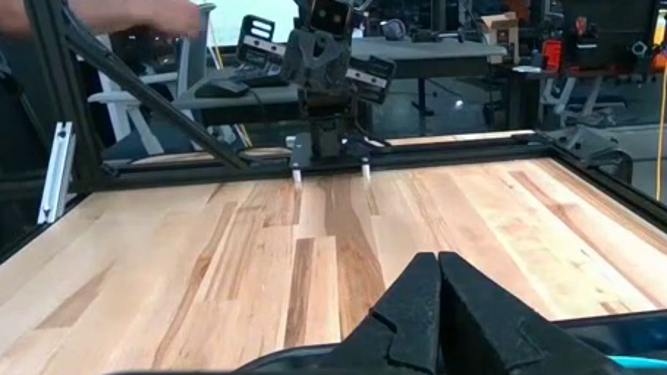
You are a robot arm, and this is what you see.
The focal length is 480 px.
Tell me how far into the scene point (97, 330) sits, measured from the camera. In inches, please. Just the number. 16.8
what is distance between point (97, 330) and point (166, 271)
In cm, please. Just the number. 9.9
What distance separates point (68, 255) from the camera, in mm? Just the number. 570
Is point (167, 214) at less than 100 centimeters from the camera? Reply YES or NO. YES
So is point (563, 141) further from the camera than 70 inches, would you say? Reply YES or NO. NO
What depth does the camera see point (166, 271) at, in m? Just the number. 0.515
